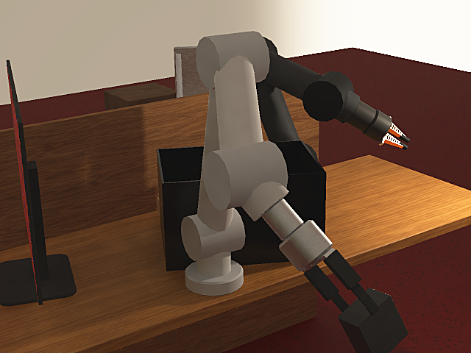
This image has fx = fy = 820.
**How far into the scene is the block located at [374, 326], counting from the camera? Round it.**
~4 feet

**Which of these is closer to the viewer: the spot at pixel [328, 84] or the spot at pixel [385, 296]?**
The spot at pixel [385, 296]

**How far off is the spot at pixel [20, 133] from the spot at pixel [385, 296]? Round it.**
~2 feet

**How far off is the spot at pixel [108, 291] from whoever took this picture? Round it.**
~6 feet

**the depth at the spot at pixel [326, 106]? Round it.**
~7 feet

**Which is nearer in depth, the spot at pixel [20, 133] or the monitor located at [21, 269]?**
The spot at pixel [20, 133]

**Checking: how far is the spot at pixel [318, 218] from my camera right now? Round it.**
~6 feet

